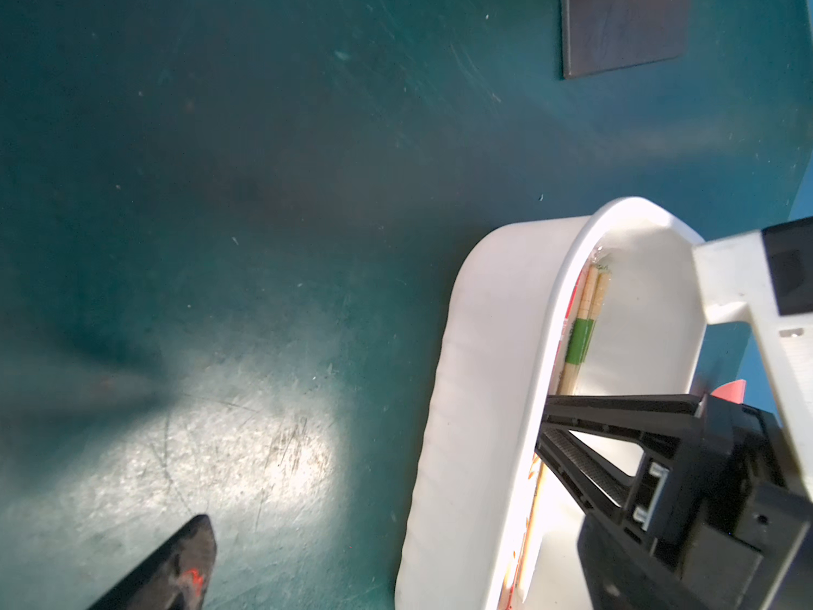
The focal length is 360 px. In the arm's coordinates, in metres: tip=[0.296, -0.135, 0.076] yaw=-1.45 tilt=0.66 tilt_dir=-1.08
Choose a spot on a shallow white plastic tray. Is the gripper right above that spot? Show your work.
Shallow white plastic tray: pixel (518, 275)
Spot straight below the gripper: (307, 402)
Error right in the image ~ 0.066 m
Error up in the image ~ 0.047 m
Image right, in the arm's axes = (cos(yaw), sin(yaw)) = (cos(-1.45), sin(-1.45)) = (0.121, -0.993)
Image up, in the arm's axes = (-sin(yaw), cos(yaw)) = (0.993, 0.121)
Move = error right * image right + error up * image up = 0.066 * (0.121, -0.993) + 0.047 * (0.993, 0.121) = (0.055, -0.060) m
Target = tip + move = (0.296, -0.135) + (0.055, -0.060) = (0.351, -0.195) m
Distance to move = sqrt(0.055**2 + (-0.060)**2) = 0.081 m
Lined up (within 0.02 m)? 0.081 >= 0.02, so no
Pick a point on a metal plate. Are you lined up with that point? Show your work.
Metal plate: pixel (627, 1)
Spot straight below the gripper: (307, 402)
Error right in the image ~ 0.195 m
Error up in the image ~ 0.174 m
Image right, in the arm's axes = (cos(yaw), sin(yaw)) = (cos(-1.45), sin(-1.45)) = (0.121, -0.993)
Image up, in the arm's axes = (-sin(yaw), cos(yaw)) = (0.993, 0.121)
Move = error right * image right + error up * image up = 0.195 * (0.121, -0.993) + 0.174 * (0.993, 0.121) = (0.196, -0.173) m
Target = tip + move = (0.296, -0.135) + (0.196, -0.173) = (0.492, -0.308) m
Distance to move = sqrt(0.196**2 + (-0.173)**2) = 0.261 m
Lined up (within 0.02 m)? 0.261 >= 0.02, so no
